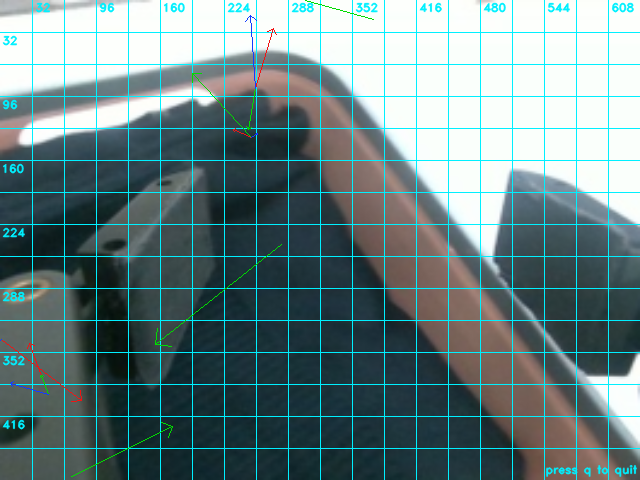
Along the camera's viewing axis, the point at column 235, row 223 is 0.23 meters out.
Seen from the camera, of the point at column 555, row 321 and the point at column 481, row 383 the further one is the point at column 481, row 383.
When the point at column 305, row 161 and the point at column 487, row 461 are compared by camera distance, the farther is the point at column 305, row 161.
